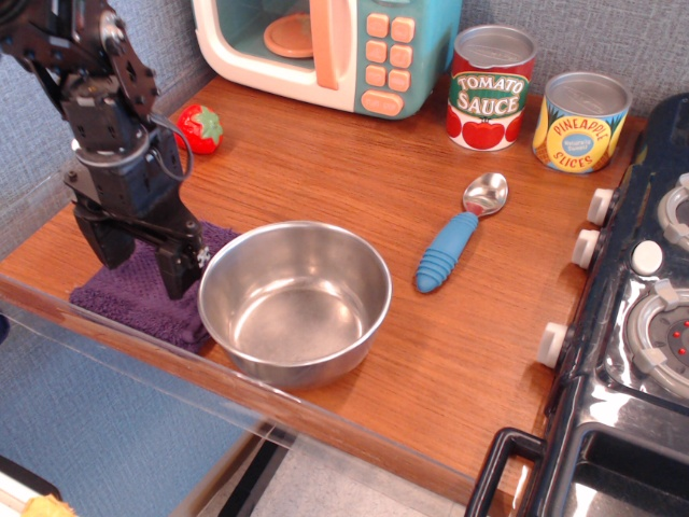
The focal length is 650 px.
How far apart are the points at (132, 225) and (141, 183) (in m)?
0.041
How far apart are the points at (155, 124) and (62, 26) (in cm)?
9.7
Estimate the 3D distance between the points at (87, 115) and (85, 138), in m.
0.016
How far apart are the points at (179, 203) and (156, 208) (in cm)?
1.4
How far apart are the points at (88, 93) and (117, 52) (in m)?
0.032
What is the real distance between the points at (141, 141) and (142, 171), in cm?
2.0
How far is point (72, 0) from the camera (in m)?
0.281
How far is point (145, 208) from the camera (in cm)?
38.7
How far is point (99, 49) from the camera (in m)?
0.305
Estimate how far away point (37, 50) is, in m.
0.285
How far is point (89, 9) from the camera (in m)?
0.294
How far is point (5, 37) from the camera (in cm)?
26.7
